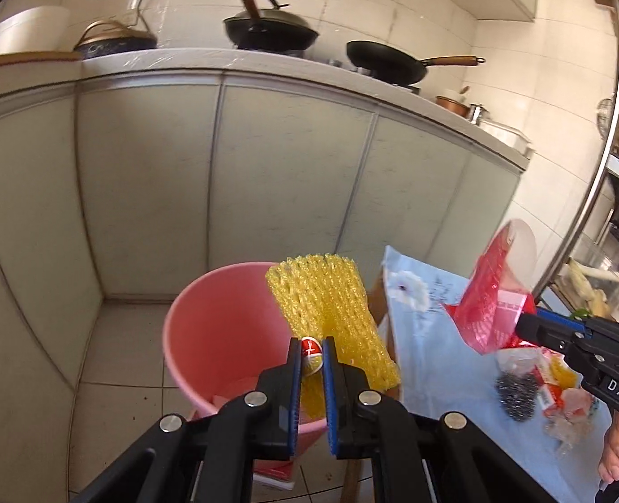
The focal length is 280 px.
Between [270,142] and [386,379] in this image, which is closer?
[386,379]

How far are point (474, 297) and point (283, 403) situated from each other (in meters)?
0.12

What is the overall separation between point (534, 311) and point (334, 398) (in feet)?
0.53

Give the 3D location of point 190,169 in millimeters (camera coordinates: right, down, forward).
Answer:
(-293, -208, 620)

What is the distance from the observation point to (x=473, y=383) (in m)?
0.26

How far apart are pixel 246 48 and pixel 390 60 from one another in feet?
1.51

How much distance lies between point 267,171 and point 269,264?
1.318 feet

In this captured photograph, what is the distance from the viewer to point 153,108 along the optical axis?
1.659 ft

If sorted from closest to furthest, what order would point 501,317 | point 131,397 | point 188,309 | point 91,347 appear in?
point 501,317 → point 188,309 → point 131,397 → point 91,347

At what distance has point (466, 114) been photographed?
41.48 inches

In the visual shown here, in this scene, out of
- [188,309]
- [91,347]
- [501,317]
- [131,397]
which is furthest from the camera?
[91,347]

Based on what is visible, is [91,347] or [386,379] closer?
[386,379]

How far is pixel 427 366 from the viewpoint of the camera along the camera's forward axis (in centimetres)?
27.1

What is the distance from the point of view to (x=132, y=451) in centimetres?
4.7

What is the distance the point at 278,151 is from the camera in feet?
2.16

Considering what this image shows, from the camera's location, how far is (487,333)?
0.417ft

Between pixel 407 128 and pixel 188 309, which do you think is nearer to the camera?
pixel 188 309

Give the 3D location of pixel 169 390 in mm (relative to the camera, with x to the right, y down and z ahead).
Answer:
(-373, 359, 595)

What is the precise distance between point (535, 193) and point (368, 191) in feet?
2.51

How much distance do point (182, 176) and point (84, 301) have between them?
460 mm

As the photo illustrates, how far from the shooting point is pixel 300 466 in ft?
1.68

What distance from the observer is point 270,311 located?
0.38m

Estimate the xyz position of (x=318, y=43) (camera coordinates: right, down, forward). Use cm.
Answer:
(3.4, -91.2, 95.2)
